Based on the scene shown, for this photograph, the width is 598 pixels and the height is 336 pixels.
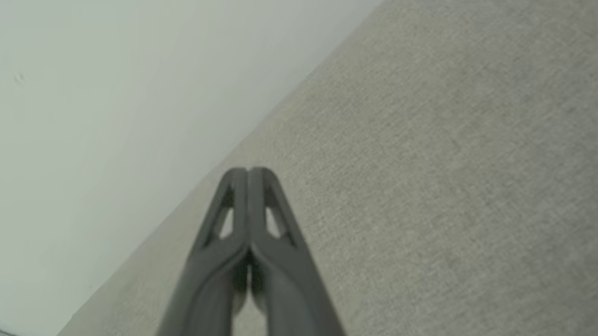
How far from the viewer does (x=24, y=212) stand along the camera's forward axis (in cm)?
76.1

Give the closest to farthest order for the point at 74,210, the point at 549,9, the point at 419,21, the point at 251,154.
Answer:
the point at 549,9
the point at 419,21
the point at 251,154
the point at 74,210

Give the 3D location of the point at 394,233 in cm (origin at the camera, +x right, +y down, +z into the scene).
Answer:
(4.8, 3.3, 23.7)

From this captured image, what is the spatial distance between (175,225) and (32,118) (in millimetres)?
356

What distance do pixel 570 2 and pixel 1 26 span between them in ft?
2.151

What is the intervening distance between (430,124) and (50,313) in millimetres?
999

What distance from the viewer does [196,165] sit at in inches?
28.61

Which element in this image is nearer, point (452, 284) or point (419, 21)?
point (452, 284)

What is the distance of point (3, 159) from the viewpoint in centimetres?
69.2

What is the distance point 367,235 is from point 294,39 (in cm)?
43.2

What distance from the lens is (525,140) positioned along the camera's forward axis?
211mm

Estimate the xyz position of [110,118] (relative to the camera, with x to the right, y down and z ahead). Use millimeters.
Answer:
(-297, -79, 664)

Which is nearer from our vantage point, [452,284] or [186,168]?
[452,284]

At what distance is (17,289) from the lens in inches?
34.94

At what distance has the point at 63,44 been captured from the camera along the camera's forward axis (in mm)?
591

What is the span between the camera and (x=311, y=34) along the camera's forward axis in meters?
0.619

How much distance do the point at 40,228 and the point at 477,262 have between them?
2.692ft

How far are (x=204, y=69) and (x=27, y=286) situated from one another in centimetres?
64.5

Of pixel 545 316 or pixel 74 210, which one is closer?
pixel 545 316

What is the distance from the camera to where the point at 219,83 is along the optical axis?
0.647 m

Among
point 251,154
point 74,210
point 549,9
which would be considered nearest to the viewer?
point 549,9

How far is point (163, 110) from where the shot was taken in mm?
664

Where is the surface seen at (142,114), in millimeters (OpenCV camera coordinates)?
(-244, -84, 665)
